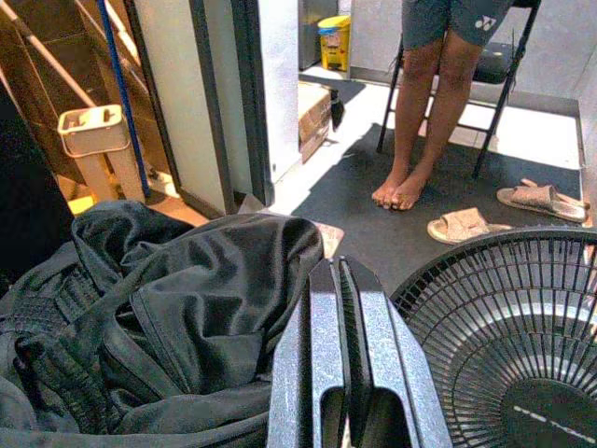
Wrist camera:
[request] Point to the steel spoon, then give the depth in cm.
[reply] There isn't a steel spoon in this view.
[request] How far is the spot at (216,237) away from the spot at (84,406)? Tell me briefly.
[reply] About 17.0 cm apart.
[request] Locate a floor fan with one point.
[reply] (505,336)
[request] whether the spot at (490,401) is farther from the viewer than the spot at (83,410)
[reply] Yes
